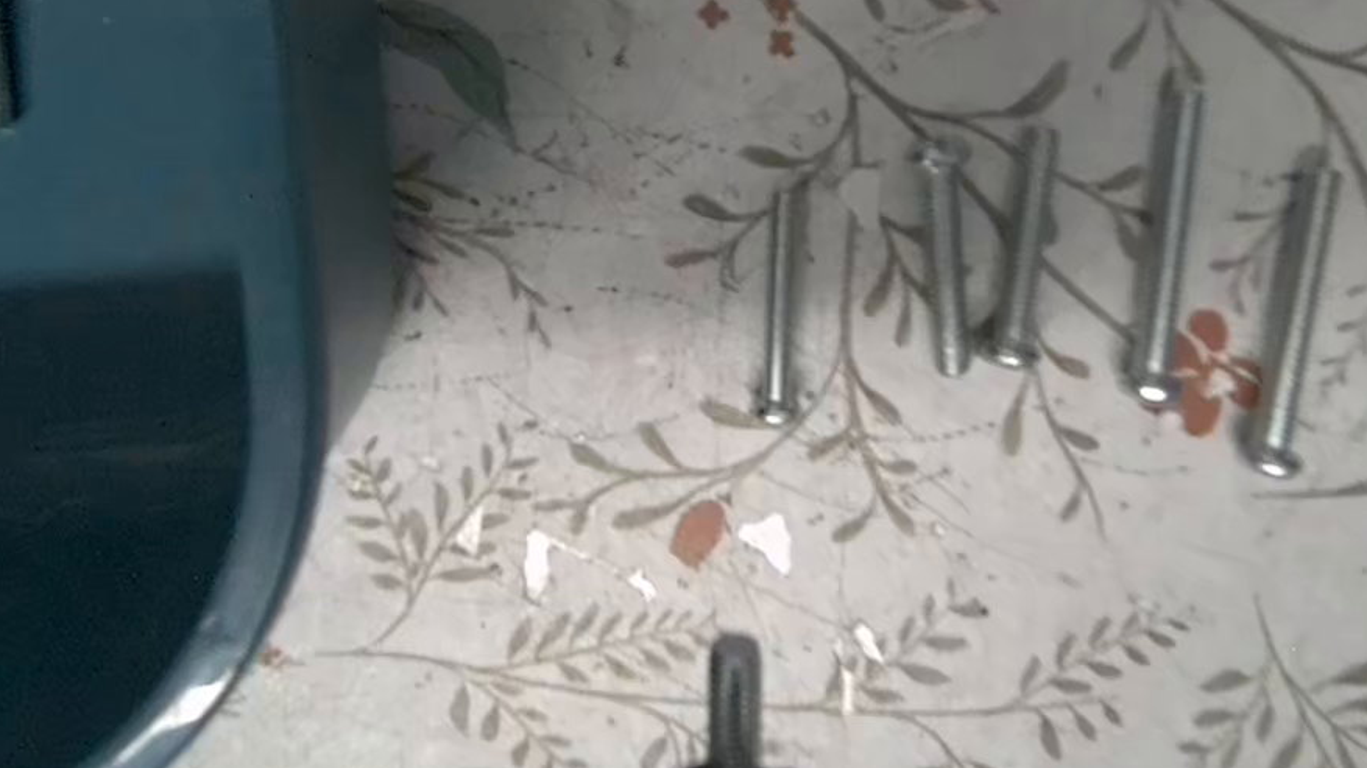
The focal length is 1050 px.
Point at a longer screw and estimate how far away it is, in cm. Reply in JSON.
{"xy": [1303, 237], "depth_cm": 15.6}
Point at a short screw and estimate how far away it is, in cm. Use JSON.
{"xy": [1012, 335], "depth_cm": 15.5}
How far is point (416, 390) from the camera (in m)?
0.162
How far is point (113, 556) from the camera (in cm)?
16.1
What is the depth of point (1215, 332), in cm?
16.1
